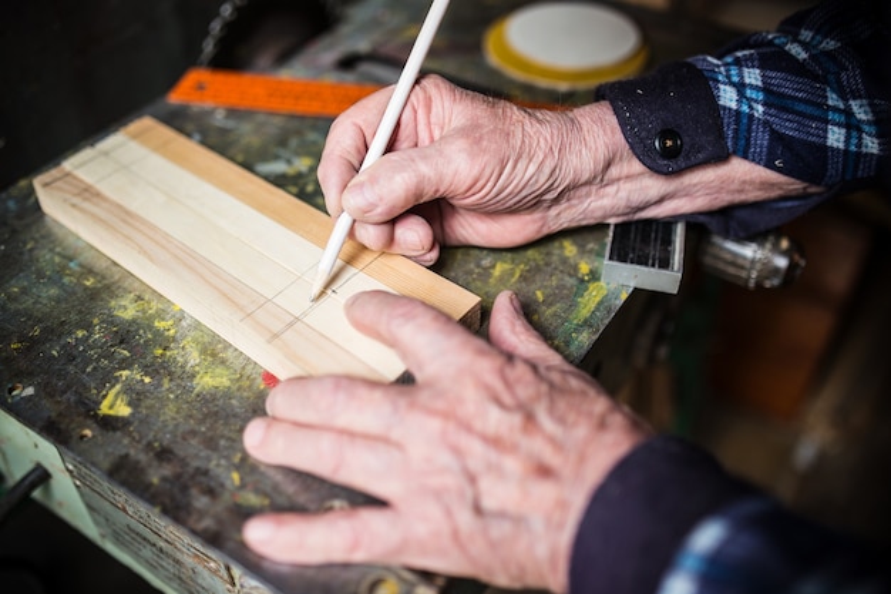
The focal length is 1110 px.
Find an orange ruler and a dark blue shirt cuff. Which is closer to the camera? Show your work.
Orange ruler: at (278, 93), depth ≈ 66.4 cm
Dark blue shirt cuff: at (669, 117), depth ≈ 54.3 cm
Comparison: 54.3 < 66.4
Answer: dark blue shirt cuff
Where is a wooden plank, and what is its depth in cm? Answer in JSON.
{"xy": [235, 251], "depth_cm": 51.9}
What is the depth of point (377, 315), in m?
0.467
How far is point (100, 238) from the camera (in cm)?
53.7
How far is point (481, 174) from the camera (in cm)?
51.4
